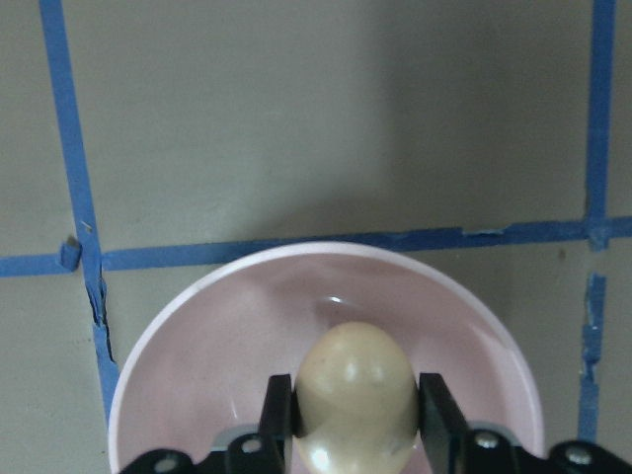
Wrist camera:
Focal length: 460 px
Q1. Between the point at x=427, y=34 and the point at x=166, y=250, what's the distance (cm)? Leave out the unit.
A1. 16.3

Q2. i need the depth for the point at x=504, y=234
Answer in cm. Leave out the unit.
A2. 22.3

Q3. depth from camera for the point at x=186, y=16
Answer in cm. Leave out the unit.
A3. 21.2

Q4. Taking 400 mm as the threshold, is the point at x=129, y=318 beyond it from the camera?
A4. No

